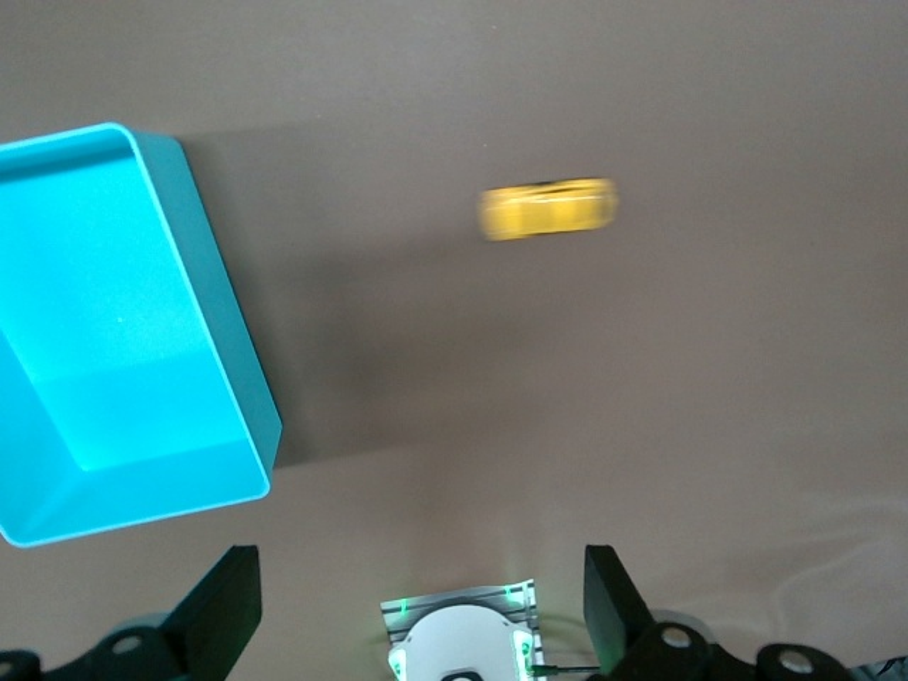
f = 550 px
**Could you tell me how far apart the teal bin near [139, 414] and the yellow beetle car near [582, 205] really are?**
Roughly 49 centimeters

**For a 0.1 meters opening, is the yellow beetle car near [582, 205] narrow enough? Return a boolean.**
True

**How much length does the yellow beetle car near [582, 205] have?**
Roughly 13 centimeters

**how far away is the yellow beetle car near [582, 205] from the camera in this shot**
Roughly 52 centimeters

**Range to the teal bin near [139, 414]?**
Roughly 56 centimeters

